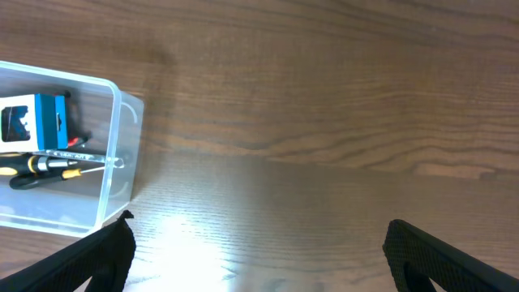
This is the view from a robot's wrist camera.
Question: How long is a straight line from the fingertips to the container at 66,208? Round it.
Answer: 43 centimetres from the fingertips.

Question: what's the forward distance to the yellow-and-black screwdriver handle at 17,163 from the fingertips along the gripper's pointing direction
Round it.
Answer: 25 centimetres in the pointing direction.

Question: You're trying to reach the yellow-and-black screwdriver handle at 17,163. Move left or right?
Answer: Looks like left.

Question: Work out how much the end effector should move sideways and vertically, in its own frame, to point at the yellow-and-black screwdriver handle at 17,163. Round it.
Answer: You'd move 34 centimetres to the left and 10 centimetres down.

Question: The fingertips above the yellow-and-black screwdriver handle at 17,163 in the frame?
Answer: No.

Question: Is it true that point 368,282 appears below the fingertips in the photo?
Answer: Yes.

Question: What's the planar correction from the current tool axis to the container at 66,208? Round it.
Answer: In the end effector's frame, pointing the fingers straight at the container at 66,208 calls for a shift of 29 centimetres to the left and 18 centimetres down.

